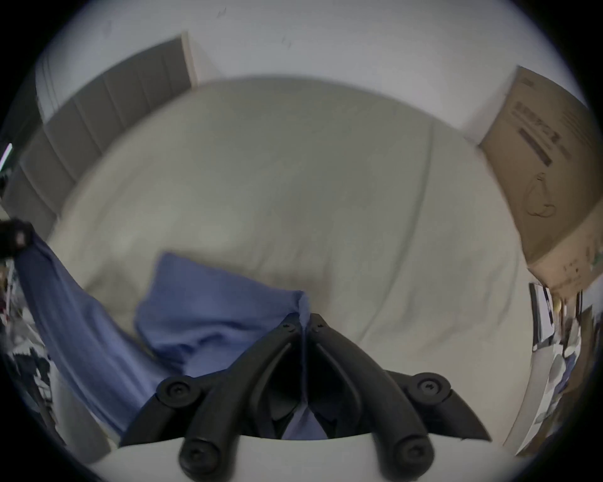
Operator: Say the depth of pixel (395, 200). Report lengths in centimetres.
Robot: 22.3 cm
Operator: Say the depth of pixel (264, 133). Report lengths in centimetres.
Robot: 29.6 cm
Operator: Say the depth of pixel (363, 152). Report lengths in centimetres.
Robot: 27.2 cm
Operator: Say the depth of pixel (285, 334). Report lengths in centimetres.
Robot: 8.4 cm
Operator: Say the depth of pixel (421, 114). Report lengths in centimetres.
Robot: 44.7 cm
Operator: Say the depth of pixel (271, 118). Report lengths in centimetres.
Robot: 33.2 cm
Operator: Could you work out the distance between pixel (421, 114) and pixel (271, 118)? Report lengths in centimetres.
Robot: 55.5 cm
